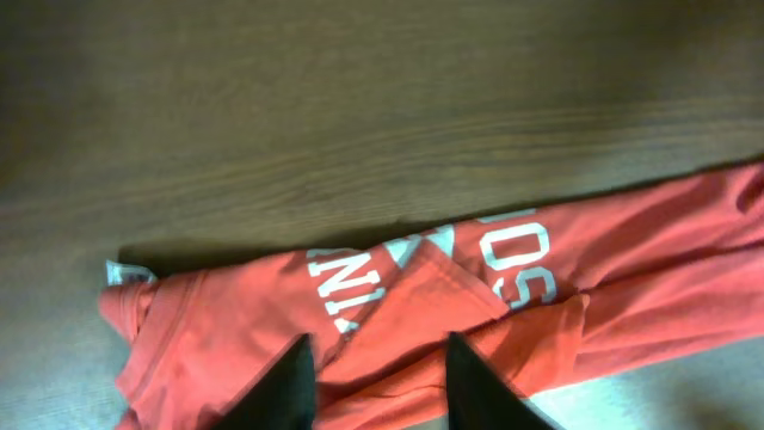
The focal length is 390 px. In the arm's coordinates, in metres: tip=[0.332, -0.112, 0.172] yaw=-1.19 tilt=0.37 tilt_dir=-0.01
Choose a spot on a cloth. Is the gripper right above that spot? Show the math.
Cloth: at (592, 287)
Spot straight below the gripper: (344, 234)
Gap right in the picture ≈ 0.188 m
Gap up in the picture ≈ -0.042 m
Picture right, in the arm's axes = (cos(yaw), sin(yaw)) = (cos(-1.19), sin(-1.19)) = (0.372, -0.928)
Picture up, in the arm's axes = (-sin(yaw), cos(yaw)) = (0.928, 0.372)
Move = gap right * picture right + gap up * picture up = 0.188 * (0.372, -0.928) + (-0.042) * (0.928, 0.372) = (0.031, -0.190) m
Goal = tip + move = (0.332, -0.112) + (0.031, -0.190) = (0.363, -0.302) m
Length of the move = sqrt(0.031^2 + (-0.190)^2) = 0.193 m
Lined up (within 0.02 m)? 0.193 >= 0.02, so no
